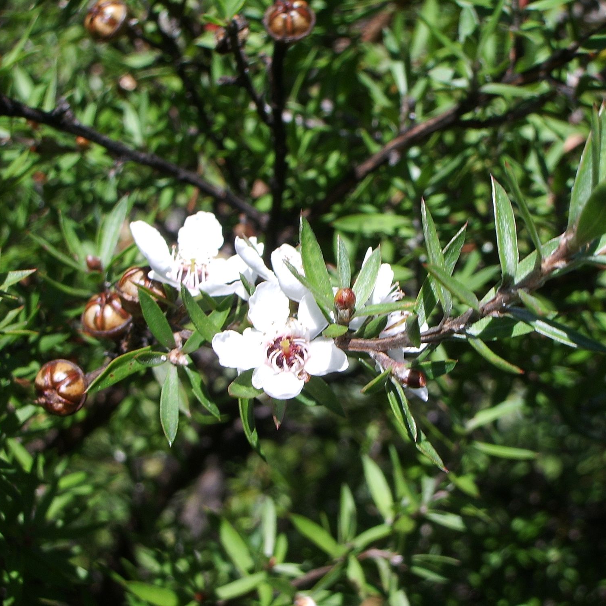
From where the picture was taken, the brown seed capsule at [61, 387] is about 128 mm away.
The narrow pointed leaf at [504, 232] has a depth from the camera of 114 mm.
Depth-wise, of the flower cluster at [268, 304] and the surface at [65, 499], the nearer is the flower cluster at [268, 304].
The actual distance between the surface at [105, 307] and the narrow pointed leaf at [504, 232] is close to 59 mm.
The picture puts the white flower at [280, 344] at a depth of 119 mm.
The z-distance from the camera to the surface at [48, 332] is 170 mm.
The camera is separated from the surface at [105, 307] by 136 mm.
